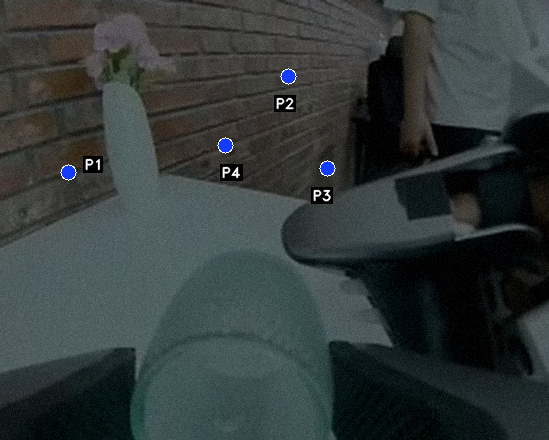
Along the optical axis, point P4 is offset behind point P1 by 34.9 centimetres.
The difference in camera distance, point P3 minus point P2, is 52.1 centimetres.
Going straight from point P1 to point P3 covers 125.3 centimetres.
